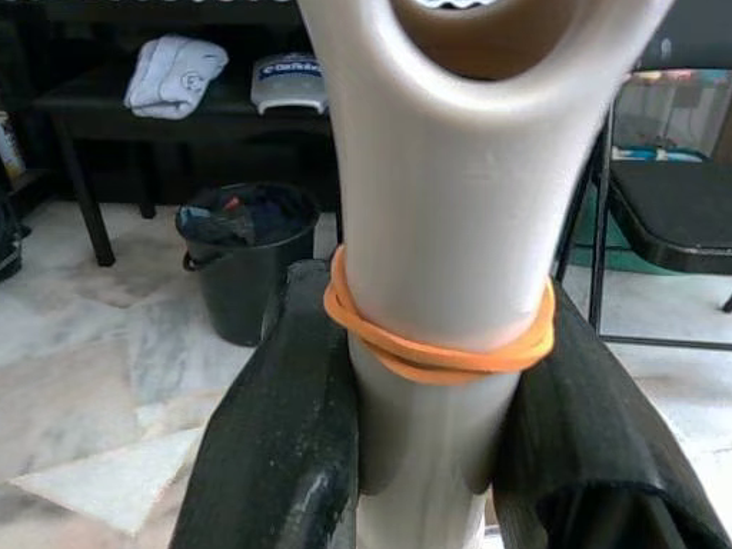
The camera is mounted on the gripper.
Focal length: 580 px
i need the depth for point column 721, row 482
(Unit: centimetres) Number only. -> 98.2
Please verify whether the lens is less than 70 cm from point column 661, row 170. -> no
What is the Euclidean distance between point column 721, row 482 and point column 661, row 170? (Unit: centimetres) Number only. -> 54.6
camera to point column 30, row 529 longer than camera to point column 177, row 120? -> no
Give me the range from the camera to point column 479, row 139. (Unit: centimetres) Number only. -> 6.0
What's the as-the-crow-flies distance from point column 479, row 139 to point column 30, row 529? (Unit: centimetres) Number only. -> 110.2
